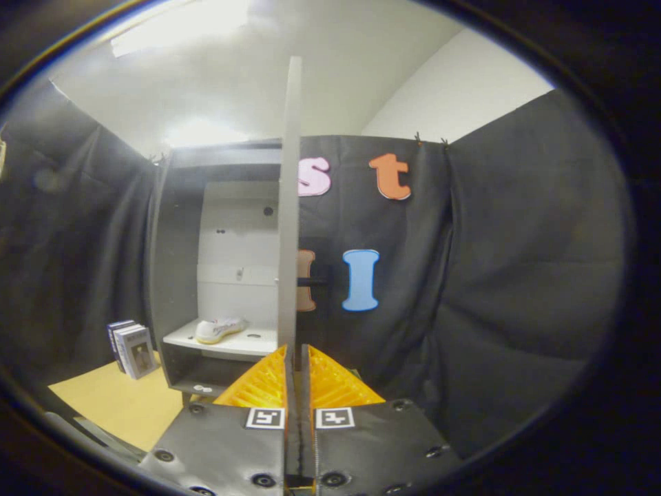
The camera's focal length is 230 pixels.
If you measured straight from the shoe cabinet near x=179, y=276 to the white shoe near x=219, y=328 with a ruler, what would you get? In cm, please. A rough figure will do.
25cm
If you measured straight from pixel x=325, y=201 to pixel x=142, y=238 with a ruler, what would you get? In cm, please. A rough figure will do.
103cm
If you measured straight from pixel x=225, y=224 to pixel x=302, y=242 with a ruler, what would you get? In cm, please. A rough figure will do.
37cm
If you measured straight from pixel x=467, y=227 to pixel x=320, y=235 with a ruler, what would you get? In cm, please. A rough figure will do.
66cm
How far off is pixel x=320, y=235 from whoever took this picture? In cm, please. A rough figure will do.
102cm
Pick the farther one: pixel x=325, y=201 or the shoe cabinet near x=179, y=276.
Pixel x=325, y=201
